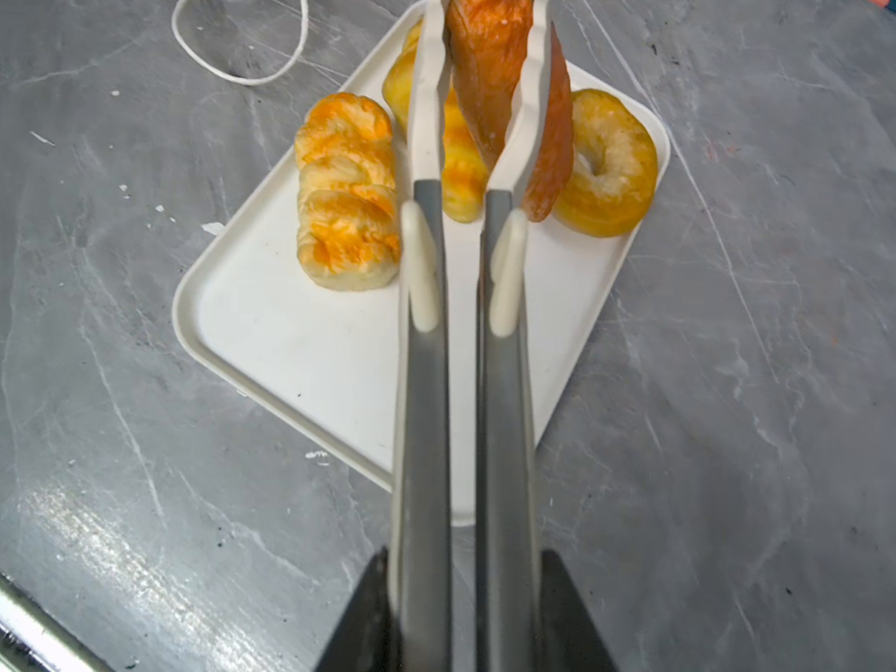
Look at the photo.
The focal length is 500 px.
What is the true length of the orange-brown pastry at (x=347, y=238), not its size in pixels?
4.4in
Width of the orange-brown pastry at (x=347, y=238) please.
2.2in
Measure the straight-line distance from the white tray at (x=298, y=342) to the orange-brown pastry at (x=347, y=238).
2.7in
